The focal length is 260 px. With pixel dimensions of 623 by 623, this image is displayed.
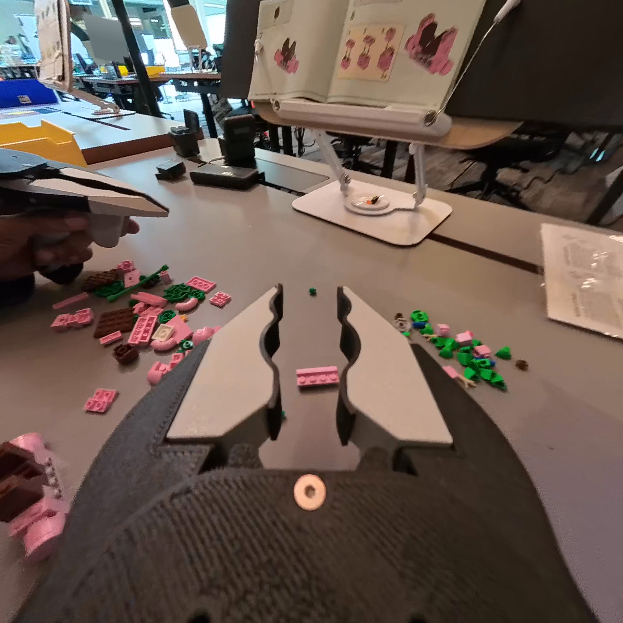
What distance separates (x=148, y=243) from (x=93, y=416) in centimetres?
25.8

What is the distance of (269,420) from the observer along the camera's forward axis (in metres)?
0.072

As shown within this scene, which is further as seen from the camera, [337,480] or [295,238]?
[295,238]

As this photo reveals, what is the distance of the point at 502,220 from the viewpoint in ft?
1.283

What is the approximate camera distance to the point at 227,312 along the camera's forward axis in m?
0.265

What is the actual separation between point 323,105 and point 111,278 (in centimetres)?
30.6

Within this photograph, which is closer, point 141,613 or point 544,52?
point 141,613

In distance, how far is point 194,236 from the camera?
38.0cm

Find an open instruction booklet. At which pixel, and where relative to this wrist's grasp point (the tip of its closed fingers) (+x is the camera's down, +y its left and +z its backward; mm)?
[354,50], offset (-254, -44, -116)

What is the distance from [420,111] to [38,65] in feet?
20.101

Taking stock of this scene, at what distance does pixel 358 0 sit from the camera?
0.259 meters

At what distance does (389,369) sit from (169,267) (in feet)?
1.061

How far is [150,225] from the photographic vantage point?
1.337 ft

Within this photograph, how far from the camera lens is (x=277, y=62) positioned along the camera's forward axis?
0.321 m

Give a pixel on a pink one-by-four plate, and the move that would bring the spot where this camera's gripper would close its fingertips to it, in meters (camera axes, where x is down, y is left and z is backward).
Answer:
[317, 375], offset (0.065, -0.005, -0.051)

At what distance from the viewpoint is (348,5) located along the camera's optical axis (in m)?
0.267

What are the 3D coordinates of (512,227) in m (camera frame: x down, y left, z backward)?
(-0.121, -0.290, -0.376)

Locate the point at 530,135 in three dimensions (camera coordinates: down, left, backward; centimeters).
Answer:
(-107.4, -133.5, -159.2)

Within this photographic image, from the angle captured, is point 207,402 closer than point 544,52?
Yes
